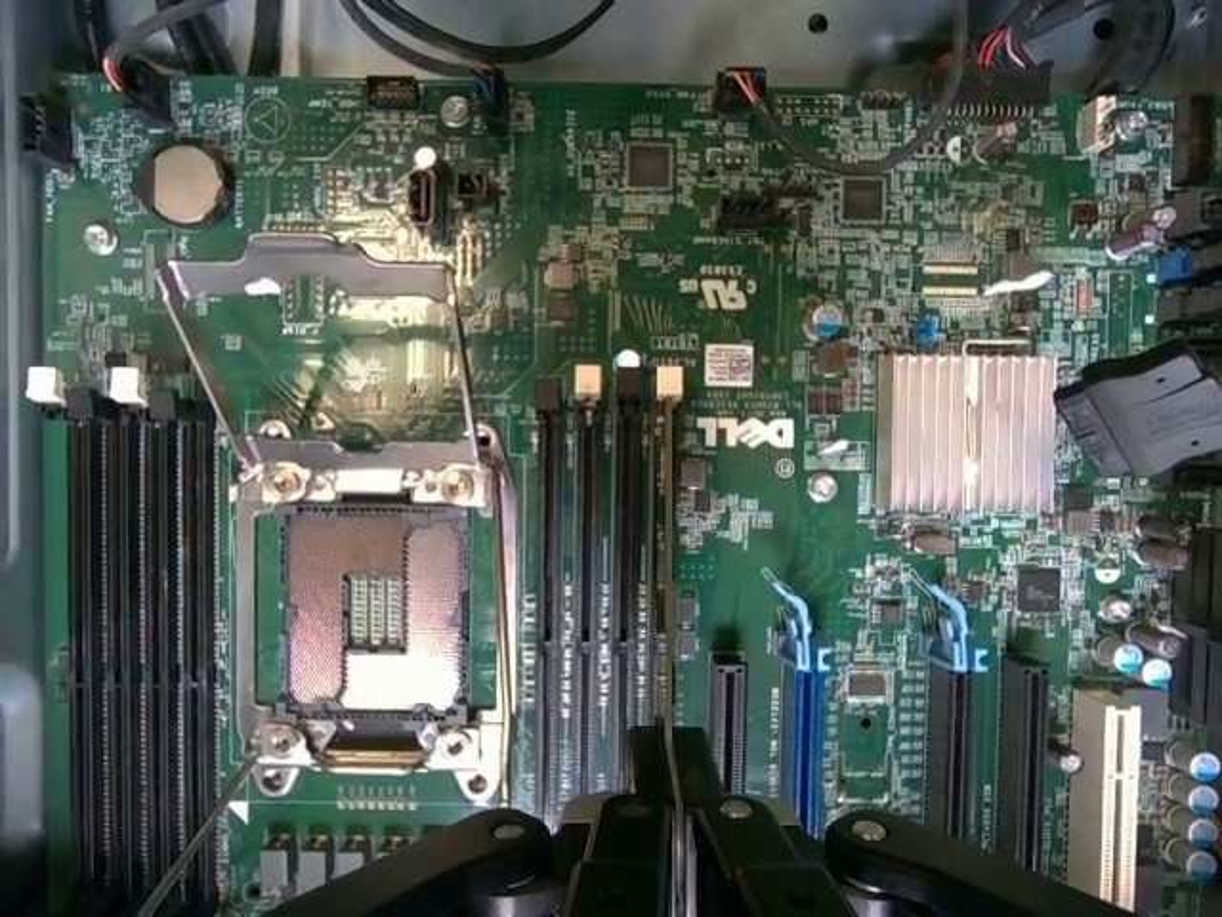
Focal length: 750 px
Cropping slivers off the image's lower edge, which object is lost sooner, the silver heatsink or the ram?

the ram

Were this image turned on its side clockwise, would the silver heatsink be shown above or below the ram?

below

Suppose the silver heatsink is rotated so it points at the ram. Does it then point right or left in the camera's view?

left

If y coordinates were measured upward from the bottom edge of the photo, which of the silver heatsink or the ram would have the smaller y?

the ram

